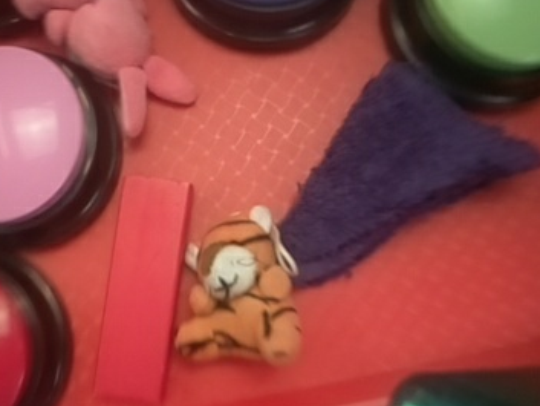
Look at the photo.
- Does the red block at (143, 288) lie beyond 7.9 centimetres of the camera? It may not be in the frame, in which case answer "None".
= Yes.
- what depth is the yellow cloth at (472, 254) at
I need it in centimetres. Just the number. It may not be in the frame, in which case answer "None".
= None
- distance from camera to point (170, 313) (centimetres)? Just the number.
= 20
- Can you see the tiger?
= Yes.
